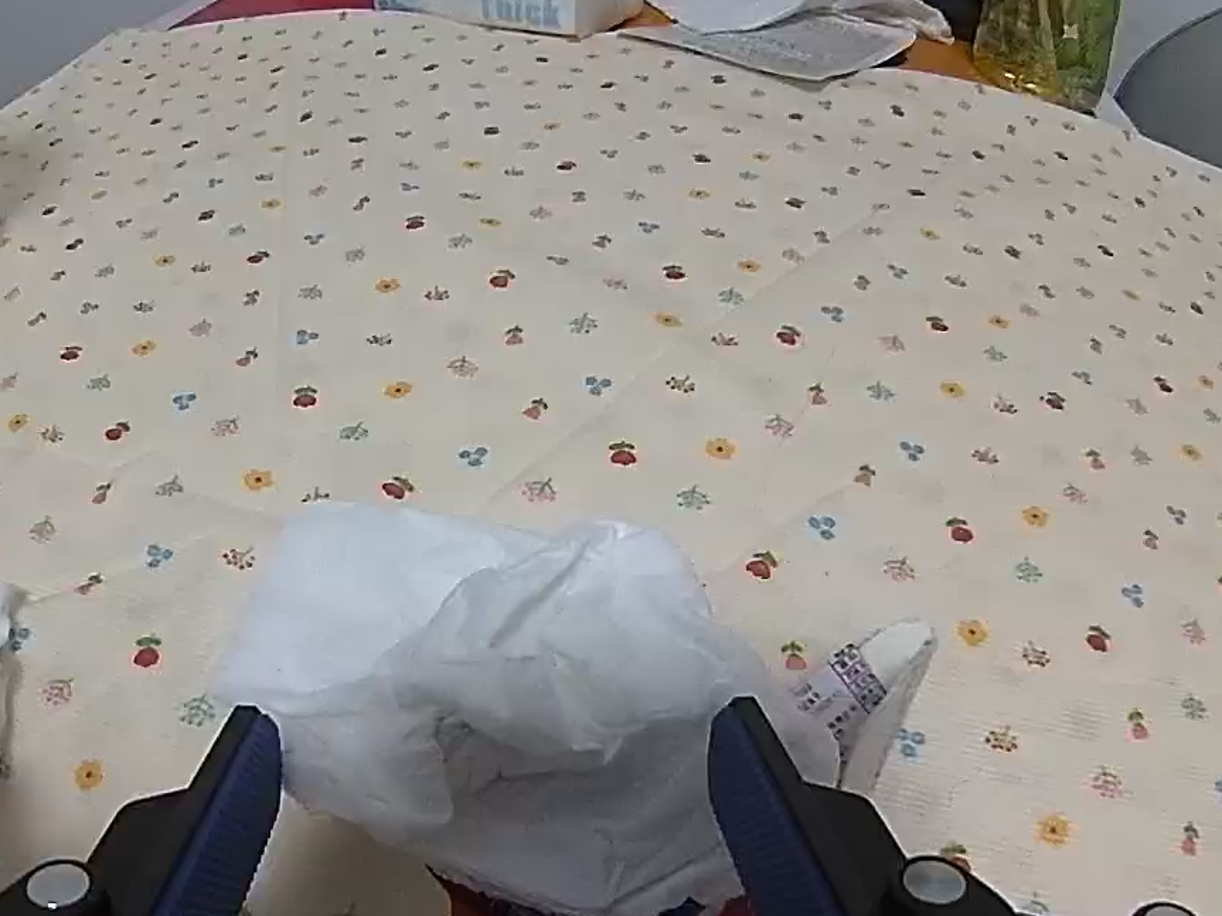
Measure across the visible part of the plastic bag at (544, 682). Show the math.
Actual size ≈ 5.9 cm
Edges: (450, 873), (623, 524)
Size in pixels = √((623 − 450)² + (873 − 524)²) = 390 px
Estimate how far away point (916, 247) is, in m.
0.279
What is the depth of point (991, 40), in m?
0.405
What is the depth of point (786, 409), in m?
0.226
